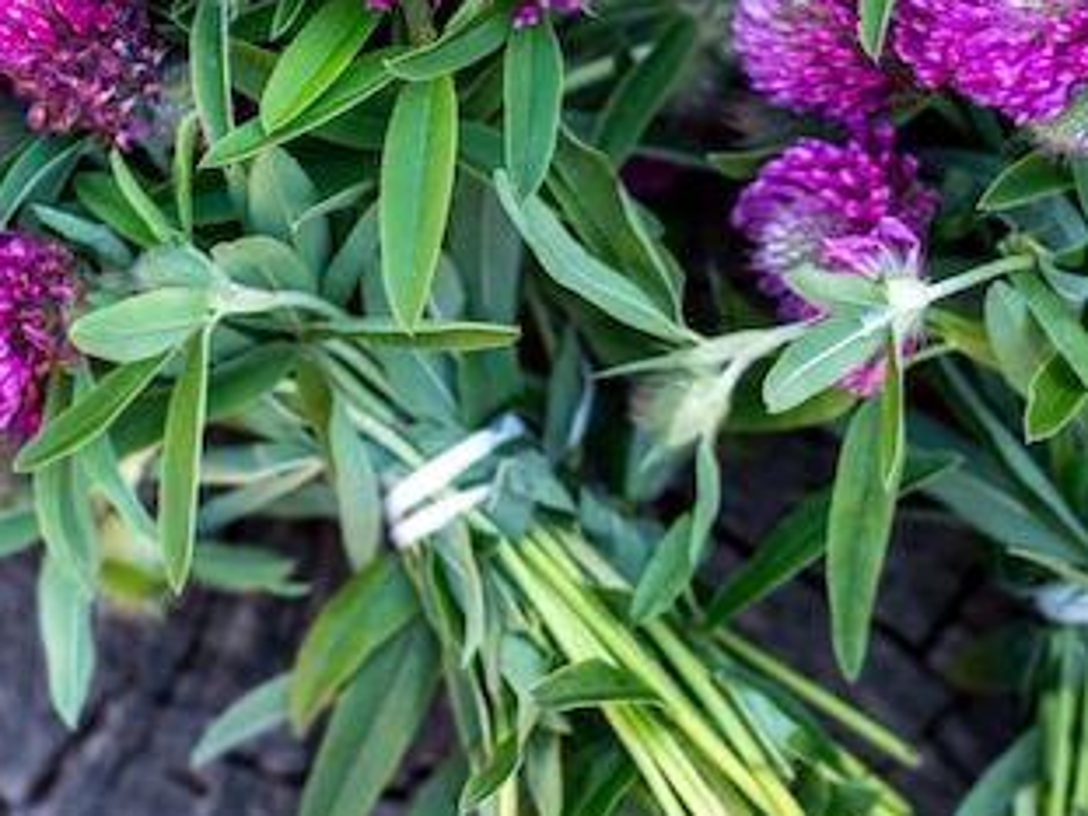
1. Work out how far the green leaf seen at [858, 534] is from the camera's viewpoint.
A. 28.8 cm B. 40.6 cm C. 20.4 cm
B
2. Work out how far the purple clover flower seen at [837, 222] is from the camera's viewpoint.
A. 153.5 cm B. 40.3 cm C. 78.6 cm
B
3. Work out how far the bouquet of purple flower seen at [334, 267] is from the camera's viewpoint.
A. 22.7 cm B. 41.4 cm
B
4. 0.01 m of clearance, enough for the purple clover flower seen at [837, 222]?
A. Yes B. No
B
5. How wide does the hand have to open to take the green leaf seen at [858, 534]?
0.8 cm
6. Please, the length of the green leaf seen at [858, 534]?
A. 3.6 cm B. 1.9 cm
A
